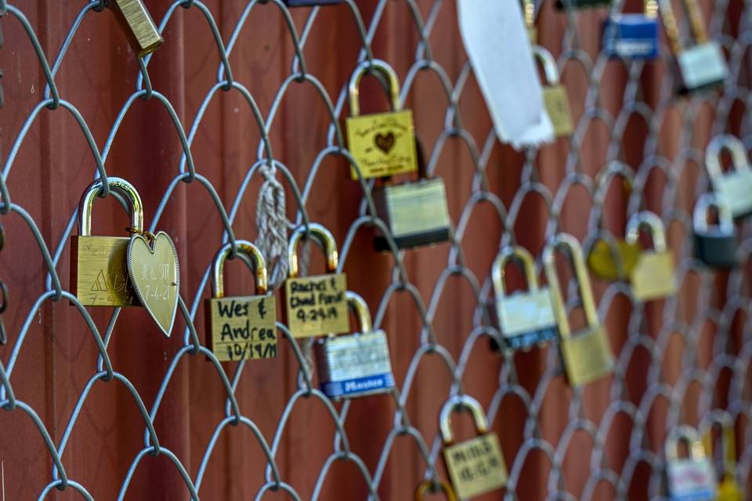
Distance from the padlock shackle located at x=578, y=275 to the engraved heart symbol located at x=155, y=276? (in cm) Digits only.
33.0

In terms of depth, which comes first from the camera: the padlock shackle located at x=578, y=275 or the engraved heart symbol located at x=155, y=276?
engraved heart symbol

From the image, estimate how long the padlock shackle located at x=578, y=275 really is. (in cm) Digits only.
5.9

